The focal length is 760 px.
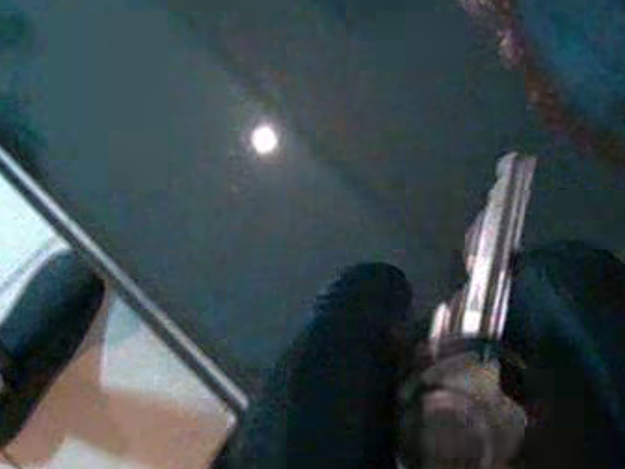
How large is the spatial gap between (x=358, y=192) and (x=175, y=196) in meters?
0.034

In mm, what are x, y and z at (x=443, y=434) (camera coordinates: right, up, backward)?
(15, -23, -85)

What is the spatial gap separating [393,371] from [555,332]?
0.019 m

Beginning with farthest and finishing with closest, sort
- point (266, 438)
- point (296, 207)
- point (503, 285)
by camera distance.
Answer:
point (296, 207), point (503, 285), point (266, 438)

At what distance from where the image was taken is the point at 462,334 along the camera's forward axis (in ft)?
0.303

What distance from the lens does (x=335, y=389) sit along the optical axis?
72mm

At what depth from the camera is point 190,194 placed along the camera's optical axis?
5.45 inches

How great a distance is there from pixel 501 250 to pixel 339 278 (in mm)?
22

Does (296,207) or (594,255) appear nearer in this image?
(594,255)

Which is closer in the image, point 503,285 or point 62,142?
point 503,285

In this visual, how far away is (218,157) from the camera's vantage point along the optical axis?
139mm

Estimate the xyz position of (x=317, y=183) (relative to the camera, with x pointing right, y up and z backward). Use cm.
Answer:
(0.1, 0.9, -13.2)

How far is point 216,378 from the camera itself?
127 millimetres

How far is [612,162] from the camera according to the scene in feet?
0.384

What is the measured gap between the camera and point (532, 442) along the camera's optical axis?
0.083 meters

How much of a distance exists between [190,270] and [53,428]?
64.4 centimetres

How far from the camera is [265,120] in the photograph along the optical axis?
138 mm

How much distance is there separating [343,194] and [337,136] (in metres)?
0.011

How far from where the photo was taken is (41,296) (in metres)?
0.712

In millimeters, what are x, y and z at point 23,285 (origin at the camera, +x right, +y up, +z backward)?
(-264, -46, -725)

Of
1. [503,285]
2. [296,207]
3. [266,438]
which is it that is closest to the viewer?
[266,438]

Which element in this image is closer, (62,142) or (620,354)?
(620,354)

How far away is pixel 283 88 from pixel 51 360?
2.071ft
